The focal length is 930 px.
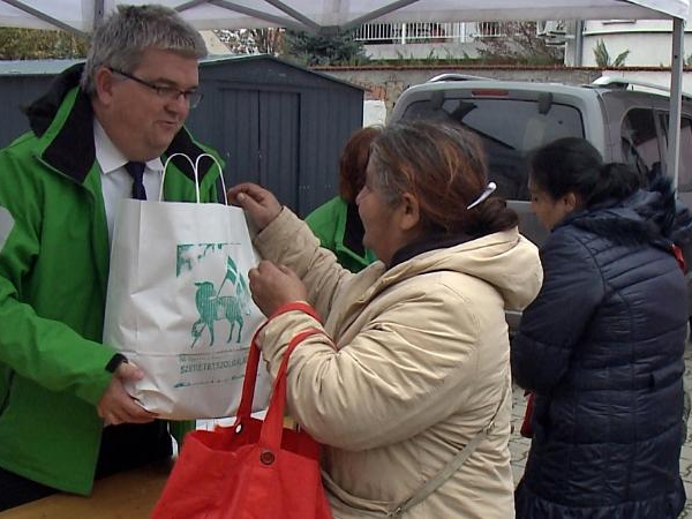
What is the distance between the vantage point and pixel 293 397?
157cm

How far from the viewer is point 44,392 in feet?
6.63

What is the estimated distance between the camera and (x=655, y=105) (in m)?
6.54

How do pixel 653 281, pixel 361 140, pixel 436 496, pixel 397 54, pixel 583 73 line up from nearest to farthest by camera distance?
pixel 436 496, pixel 653 281, pixel 361 140, pixel 583 73, pixel 397 54

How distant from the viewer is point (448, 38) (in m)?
23.9

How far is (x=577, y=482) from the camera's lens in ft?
8.83

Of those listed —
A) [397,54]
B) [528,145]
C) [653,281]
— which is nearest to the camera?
[653,281]

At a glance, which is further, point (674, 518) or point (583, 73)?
point (583, 73)

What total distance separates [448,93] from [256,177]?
116 inches

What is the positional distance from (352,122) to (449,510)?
8003 mm

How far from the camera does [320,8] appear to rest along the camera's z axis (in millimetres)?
3710

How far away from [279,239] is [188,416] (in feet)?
1.71

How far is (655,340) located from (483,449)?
1183 mm

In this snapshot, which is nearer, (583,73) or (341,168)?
(341,168)

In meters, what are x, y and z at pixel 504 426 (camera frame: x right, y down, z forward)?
(0.30, 0.32, 1.77)

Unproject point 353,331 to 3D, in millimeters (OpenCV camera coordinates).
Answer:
(14, 133, 1709)

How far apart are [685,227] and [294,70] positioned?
618 centimetres

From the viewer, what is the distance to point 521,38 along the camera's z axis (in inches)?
775

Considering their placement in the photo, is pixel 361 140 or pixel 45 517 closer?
pixel 45 517

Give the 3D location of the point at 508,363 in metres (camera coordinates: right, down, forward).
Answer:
(0.30, 0.19, 1.70)

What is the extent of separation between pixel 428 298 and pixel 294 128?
7428 mm

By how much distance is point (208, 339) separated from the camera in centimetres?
193

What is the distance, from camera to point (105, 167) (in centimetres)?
203
